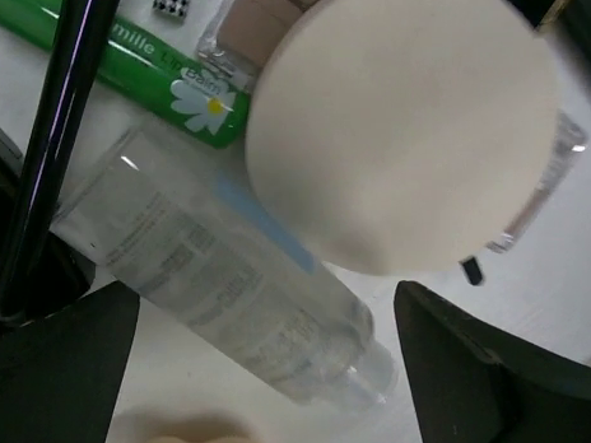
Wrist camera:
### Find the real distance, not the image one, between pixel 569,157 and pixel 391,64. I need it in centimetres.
Approximately 9.8 centimetres

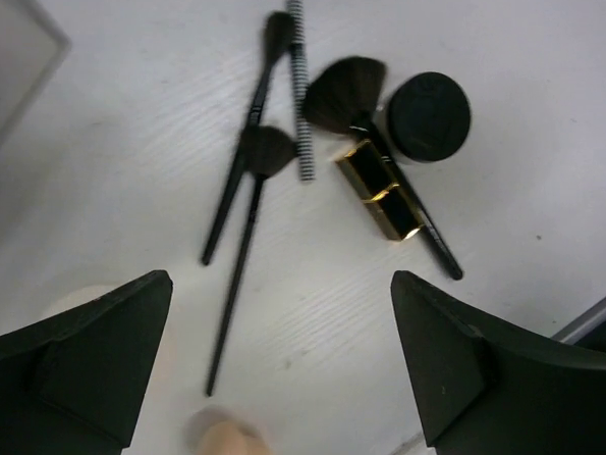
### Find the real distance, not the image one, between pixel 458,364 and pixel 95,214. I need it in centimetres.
Approximately 24.5 centimetres

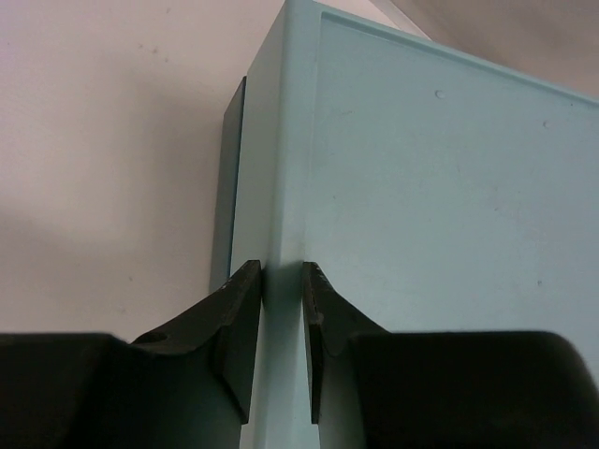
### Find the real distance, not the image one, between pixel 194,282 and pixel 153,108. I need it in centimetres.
Approximately 14.1 centimetres

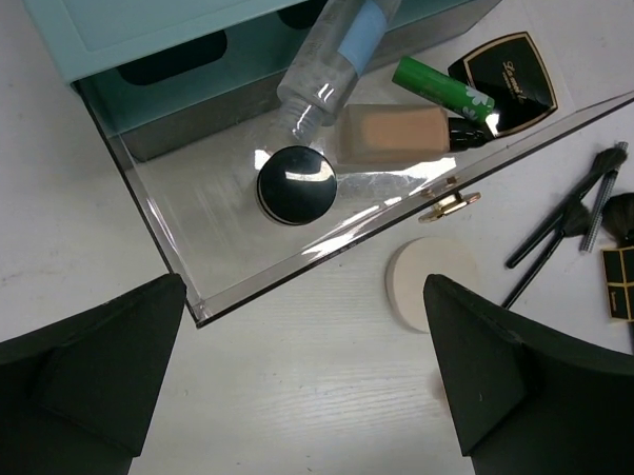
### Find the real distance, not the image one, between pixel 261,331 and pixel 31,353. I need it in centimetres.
Approximately 27.5 centimetres

